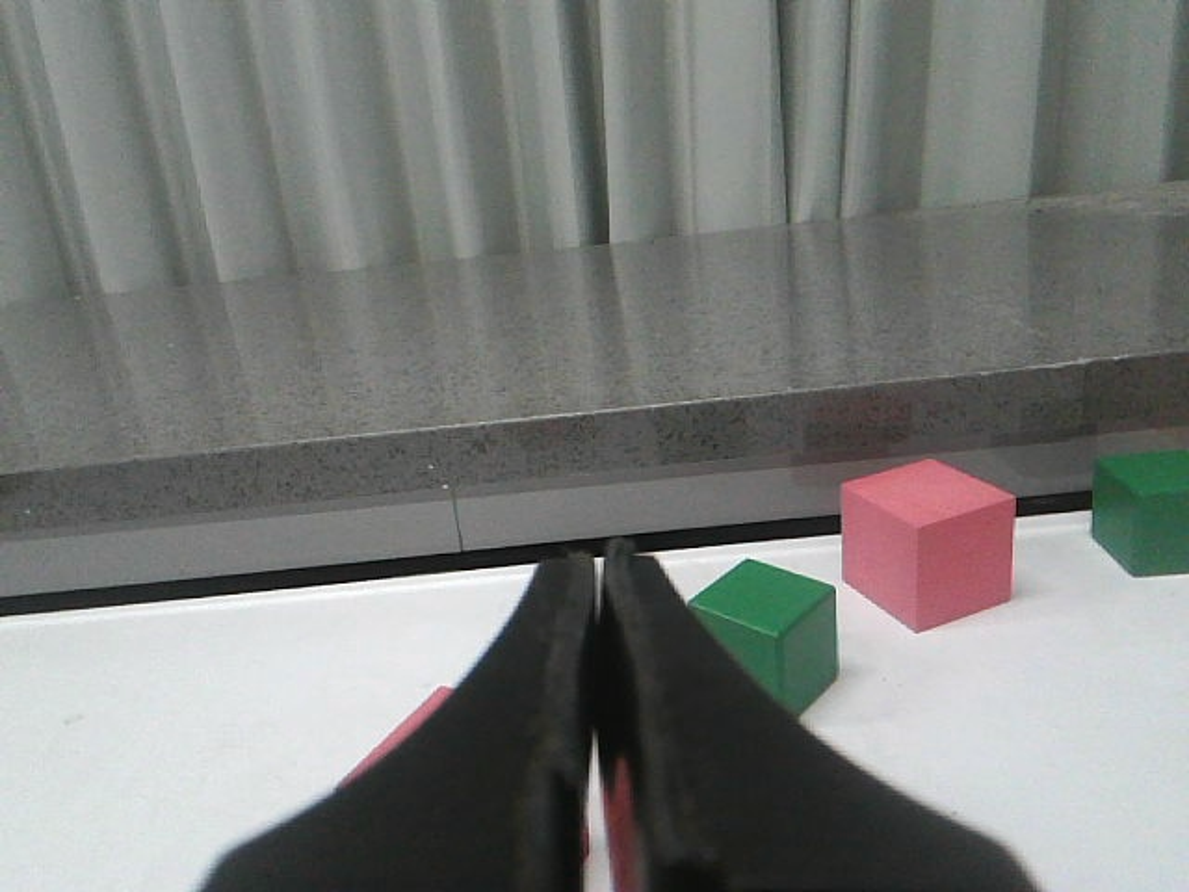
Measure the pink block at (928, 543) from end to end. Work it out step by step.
Real span ≈ 9.3 cm
Edges: (928, 459), (928, 627)
Span in pixels = 627 - 459 = 168 px
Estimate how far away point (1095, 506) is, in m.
0.523
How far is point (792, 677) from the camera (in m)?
0.403
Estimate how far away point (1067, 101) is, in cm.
115.5
